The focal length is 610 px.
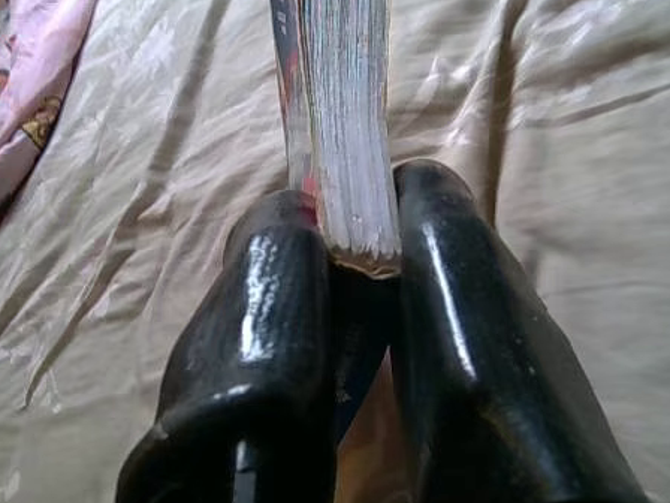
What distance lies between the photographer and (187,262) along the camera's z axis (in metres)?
0.43

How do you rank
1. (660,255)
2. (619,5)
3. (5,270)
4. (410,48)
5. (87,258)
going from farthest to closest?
(5,270) > (87,258) > (410,48) > (619,5) > (660,255)

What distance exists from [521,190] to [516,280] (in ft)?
0.78

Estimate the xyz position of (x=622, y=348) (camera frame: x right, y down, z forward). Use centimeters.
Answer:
(11.2, 3.8, 23.0)

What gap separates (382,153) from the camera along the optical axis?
76mm

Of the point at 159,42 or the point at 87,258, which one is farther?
the point at 159,42

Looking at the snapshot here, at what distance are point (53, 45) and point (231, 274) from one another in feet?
2.67

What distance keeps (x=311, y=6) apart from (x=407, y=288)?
0.04 m

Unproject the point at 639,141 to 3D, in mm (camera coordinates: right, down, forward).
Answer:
(136, -49, 266)

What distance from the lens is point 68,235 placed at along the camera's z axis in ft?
1.87

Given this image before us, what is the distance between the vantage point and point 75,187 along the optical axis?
608mm

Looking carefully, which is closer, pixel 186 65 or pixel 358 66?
pixel 358 66

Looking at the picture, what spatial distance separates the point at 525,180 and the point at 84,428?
0.34m

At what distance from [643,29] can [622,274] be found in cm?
13.3

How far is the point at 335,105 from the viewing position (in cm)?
7.6

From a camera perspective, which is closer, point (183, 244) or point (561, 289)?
point (561, 289)

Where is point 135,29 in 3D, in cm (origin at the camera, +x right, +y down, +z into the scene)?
(-23.2, -25.7, 70.0)

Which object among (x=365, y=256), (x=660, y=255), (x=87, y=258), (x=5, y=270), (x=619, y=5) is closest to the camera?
(x=365, y=256)

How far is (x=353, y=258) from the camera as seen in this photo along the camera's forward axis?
0.07 m

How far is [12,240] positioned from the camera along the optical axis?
645 mm

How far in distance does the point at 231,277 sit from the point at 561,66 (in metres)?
0.30

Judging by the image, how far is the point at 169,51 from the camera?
0.61 metres

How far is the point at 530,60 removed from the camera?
32.8cm
